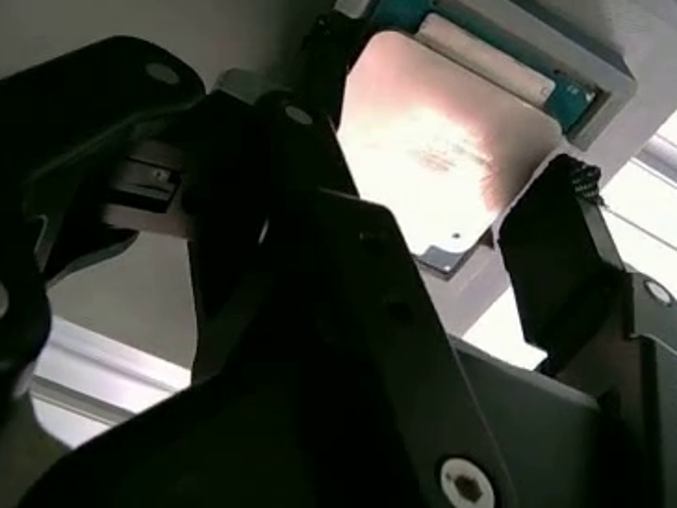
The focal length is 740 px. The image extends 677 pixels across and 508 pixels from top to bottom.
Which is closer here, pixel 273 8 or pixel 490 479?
pixel 490 479

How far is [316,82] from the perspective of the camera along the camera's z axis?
124mm

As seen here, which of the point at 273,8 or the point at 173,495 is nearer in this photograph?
the point at 173,495

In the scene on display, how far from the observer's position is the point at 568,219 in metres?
0.13

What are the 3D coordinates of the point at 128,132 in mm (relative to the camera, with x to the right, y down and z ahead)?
(-27, -16, 96)

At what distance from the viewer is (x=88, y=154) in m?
0.09

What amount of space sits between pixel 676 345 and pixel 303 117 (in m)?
0.06

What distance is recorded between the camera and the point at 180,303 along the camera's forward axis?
0.636ft

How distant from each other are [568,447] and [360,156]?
75 mm

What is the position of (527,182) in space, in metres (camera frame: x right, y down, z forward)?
(0.038, -0.014, 0.145)

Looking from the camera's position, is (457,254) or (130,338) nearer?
(457,254)

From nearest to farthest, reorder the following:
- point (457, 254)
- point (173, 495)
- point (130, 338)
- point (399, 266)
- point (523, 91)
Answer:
point (173, 495)
point (399, 266)
point (523, 91)
point (457, 254)
point (130, 338)

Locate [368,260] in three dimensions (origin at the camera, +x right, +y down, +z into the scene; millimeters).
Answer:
(3, 1, 85)

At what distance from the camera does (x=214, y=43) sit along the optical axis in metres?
0.15

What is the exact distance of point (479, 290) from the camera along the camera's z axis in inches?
7.17

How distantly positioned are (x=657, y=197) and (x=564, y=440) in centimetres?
10.7

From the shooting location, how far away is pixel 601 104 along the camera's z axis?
13.7 cm

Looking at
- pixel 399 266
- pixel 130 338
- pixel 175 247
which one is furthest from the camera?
pixel 130 338

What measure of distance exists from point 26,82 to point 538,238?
0.304ft

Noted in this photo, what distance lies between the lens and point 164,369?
0.726ft

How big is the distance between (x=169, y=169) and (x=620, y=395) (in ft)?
0.22

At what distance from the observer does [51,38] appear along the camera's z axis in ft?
0.49

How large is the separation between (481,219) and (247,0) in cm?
6.4
